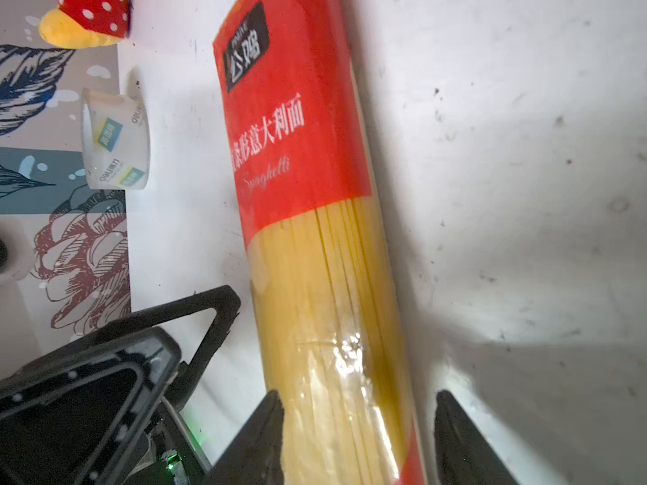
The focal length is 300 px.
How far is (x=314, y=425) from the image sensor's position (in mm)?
117

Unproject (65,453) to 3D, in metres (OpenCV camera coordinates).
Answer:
(-0.091, 0.071, 0.123)

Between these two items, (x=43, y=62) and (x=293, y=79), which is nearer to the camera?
(x=293, y=79)

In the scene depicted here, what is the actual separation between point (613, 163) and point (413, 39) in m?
0.07

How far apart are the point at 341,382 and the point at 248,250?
70mm

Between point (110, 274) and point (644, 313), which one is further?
point (110, 274)

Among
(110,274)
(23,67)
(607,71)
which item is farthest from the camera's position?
(110,274)

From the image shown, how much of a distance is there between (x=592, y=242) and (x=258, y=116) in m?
0.12

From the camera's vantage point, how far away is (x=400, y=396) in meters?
0.11

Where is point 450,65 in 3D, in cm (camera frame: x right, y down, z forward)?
(4.1, -5.4, 9.2)

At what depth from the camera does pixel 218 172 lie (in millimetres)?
234

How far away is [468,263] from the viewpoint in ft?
0.31

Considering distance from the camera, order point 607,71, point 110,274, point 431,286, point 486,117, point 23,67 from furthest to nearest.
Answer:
point 110,274, point 23,67, point 431,286, point 486,117, point 607,71

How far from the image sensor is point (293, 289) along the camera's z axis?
12.0 cm

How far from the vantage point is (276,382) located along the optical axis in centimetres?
13.1

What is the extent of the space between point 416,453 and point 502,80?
118 mm

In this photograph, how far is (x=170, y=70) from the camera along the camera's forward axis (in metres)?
0.29

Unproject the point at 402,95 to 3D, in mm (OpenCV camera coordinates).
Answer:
(30, -51, 108)

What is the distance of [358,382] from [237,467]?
0.158 ft

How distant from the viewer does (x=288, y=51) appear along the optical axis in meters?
0.12

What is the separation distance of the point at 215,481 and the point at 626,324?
99mm

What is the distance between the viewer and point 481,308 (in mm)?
94

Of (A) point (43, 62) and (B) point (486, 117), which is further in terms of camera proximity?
(A) point (43, 62)
